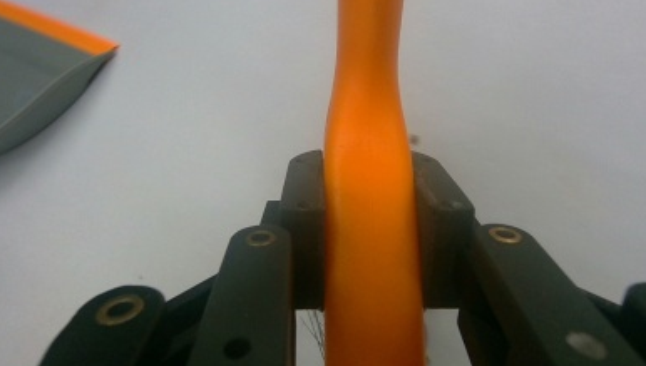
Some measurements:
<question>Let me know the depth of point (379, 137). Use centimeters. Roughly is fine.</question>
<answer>Somewhere near 7 centimeters.</answer>
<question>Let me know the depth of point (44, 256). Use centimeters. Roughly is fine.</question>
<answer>Somewhere near 23 centimeters.</answer>
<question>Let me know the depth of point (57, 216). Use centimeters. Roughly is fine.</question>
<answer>Somewhere near 24 centimeters.</answer>
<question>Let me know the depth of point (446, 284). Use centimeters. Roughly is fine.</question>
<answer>Somewhere near 7 centimeters.</answer>
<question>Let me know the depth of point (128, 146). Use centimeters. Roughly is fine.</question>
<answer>Somewhere near 24 centimeters.</answer>
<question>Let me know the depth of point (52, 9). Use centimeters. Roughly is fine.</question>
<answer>Somewhere near 30 centimeters.</answer>
